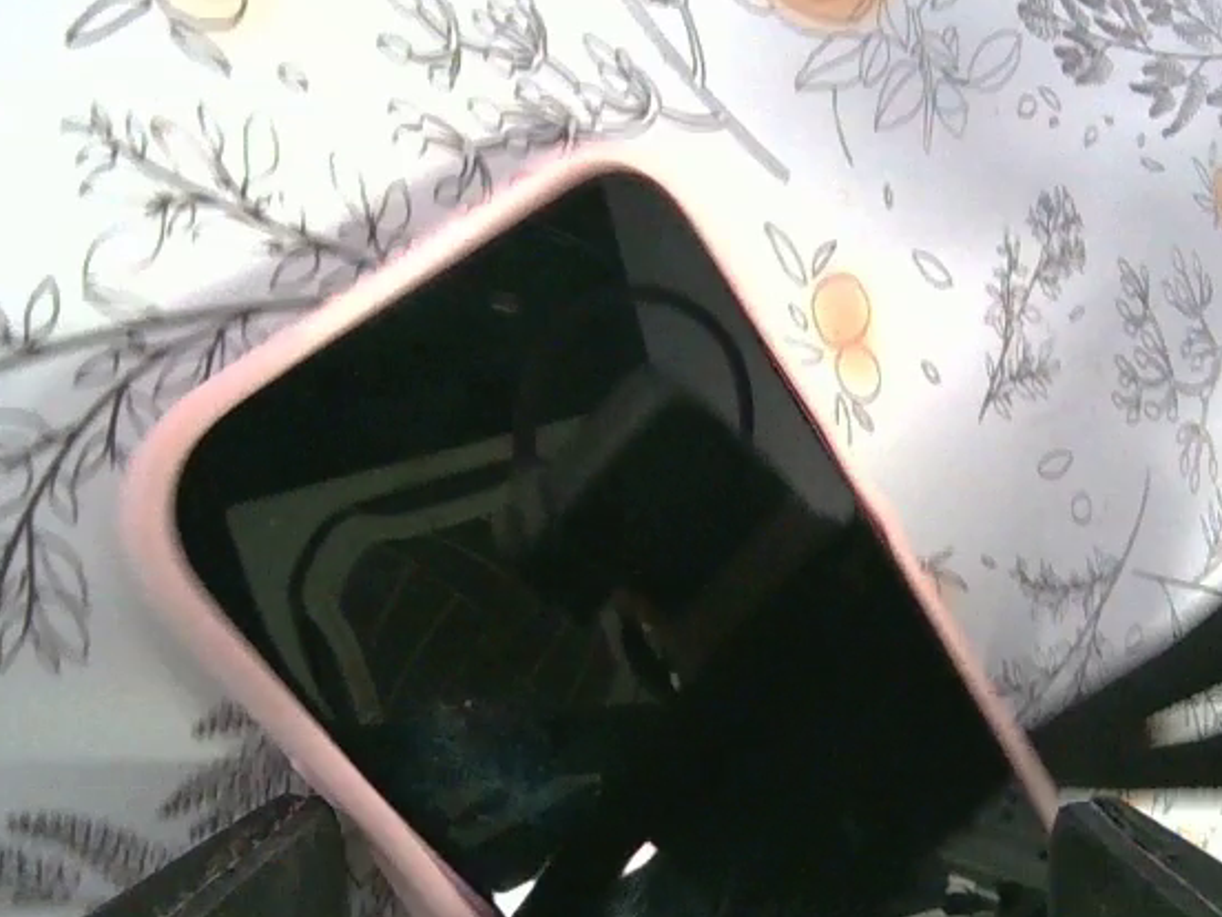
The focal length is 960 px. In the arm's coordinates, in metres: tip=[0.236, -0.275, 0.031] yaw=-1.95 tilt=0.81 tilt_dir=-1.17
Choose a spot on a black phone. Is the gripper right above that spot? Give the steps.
Black phone: at (625, 572)
Spot straight below the gripper: (610, 818)
Gap right in the image ≈ 0.002 m
Gap up in the image ≈ 0.029 m
Image right, in the arm's axes = (cos(yaw), sin(yaw)) = (cos(-1.95), sin(-1.95)) = (-0.370, -0.929)
Image up, in the arm's axes = (-sin(yaw), cos(yaw)) = (0.929, -0.370)
Move = gap right × image right + gap up × image up = 0.002 × (-0.370, -0.929) + 0.029 × (0.929, -0.370) = (0.026, -0.013) m
New position = tip + move = (0.236, -0.275) + (0.026, -0.013) = (0.262, -0.288) m
Distance to move = √(0.026² + (-0.013)²) = 0.029 m
Lined up (within 0.02 m)? 0.029 ≥ 0.02, so no
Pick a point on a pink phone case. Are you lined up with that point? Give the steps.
Pink phone case: at (160, 495)
Spot straight below the gripper: (610, 818)
Gap right in the image ≈ -0.047 m
Gap up in the image ≈ 0.035 m
Image right, in the arm's axes = (cos(yaw), sin(yaw)) = (cos(-1.95), sin(-1.95)) = (-0.370, -0.929)
Image up, in the arm's axes = (-sin(yaw), cos(yaw)) = (0.929, -0.370)
Move = gap right × image right + gap up × image up = -0.047 × (-0.370, -0.929) + 0.035 × (0.929, -0.370) = (0.050, 0.031) m
New position = tip + move = (0.236, -0.275) + (0.050, 0.031) = (0.286, -0.244) m
Distance to move = √(0.050² + 0.031²) = 0.059 m
Lined up (within 0.02 m)? 0.059 ≥ 0.02, so no
